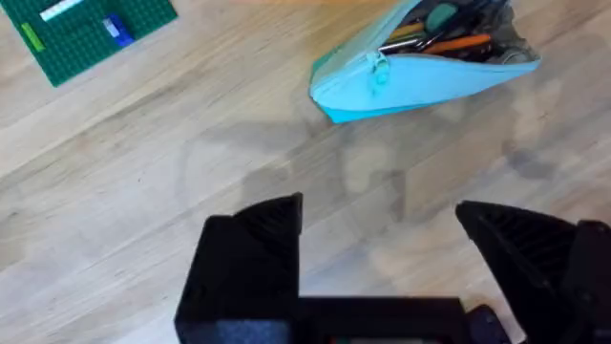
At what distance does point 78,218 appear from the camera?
1.321 ft

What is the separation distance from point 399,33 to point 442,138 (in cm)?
13.4

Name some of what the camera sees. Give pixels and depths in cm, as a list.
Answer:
- bag (420, 72): 34.1 cm
- green Lego baseplate (86, 33): 38.9 cm

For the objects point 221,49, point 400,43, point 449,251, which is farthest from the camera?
point 449,251

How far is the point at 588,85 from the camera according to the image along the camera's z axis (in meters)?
0.44

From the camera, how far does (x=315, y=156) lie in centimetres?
41.7

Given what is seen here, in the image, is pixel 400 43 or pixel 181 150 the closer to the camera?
pixel 400 43

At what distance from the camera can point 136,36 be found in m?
0.39

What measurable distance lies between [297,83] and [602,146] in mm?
395

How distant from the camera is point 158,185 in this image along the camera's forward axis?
407 mm

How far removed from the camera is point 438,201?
430 millimetres

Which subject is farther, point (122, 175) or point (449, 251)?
point (449, 251)

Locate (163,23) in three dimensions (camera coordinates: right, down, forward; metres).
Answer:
(-0.158, -0.173, 0.396)

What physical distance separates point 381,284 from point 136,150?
0.33 metres

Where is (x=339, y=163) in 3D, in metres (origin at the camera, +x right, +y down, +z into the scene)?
(0.044, -0.014, 0.419)

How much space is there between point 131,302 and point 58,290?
84 millimetres

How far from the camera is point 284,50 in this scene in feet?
1.34

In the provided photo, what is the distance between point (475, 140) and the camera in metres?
0.43
